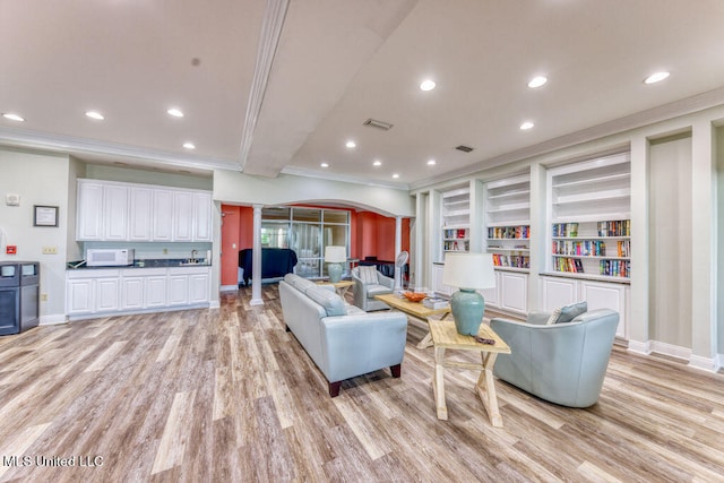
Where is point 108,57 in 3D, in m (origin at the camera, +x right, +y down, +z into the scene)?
(-2.07, -1.50, 2.17)

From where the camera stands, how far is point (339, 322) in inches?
89.2

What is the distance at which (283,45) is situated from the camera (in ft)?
5.81

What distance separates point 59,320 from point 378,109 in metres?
5.63

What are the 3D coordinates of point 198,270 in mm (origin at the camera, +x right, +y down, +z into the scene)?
(-3056, 550, 4992)

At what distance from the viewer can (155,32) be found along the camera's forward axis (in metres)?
1.91

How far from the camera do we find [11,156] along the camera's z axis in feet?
12.6

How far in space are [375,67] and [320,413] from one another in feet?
9.47

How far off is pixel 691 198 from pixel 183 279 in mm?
7265

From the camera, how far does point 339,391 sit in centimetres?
235

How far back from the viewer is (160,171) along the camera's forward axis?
5.18 meters

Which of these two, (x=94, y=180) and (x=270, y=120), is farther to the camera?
(x=94, y=180)

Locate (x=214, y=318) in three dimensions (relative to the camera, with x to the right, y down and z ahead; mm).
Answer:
(-2481, 1293, 4488)

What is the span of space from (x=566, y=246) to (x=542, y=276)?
609 millimetres

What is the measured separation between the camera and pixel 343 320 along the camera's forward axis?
7.52 ft

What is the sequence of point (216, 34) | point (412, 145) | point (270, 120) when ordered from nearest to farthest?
point (216, 34)
point (270, 120)
point (412, 145)

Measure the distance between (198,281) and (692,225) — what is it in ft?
23.0

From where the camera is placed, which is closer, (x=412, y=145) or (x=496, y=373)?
(x=496, y=373)

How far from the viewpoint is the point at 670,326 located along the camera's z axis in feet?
10.2

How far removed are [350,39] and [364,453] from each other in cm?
262

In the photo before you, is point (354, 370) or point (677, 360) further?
point (677, 360)

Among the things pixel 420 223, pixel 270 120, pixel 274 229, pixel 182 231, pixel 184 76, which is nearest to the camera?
pixel 184 76

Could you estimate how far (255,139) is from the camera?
3381 mm
